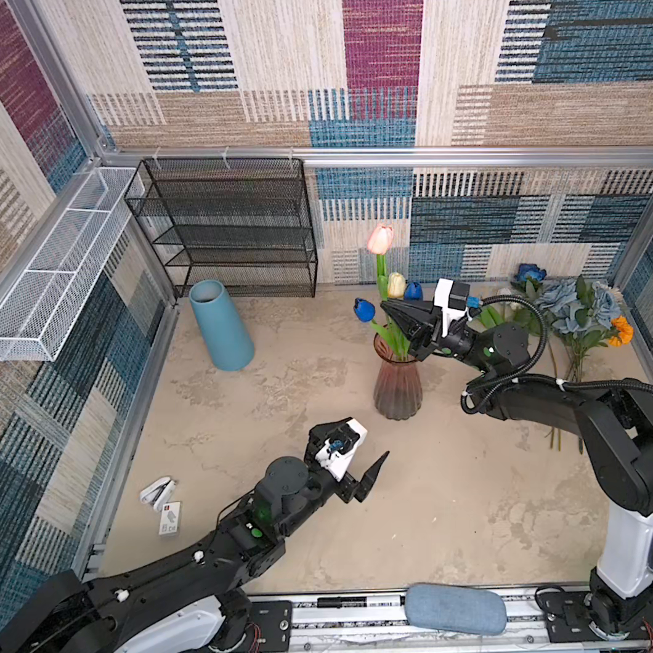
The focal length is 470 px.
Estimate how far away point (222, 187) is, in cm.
105.0
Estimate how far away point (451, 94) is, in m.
0.899
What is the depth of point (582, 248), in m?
1.212
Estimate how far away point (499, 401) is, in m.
0.720
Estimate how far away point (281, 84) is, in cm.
86.6
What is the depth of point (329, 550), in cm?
82.9
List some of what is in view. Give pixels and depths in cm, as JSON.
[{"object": "teal cylindrical vase", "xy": [230, 347], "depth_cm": 104.9}, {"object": "black wire shelf rack", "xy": [244, 225], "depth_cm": 112.2}, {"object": "white wire mesh basket", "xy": [27, 324], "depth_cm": 70.8}, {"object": "small white paper tags", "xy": [158, 494], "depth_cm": 86.0}, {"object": "orange artificial flower", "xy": [626, 331], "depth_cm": 109.7}, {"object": "blue-grey oval pad", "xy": [435, 606], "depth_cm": 73.9}]
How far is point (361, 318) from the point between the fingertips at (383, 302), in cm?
7.9
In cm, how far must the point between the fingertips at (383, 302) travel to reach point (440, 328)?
10.1
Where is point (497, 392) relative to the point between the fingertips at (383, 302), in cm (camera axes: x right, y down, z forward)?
17.4, 14.1, -3.5
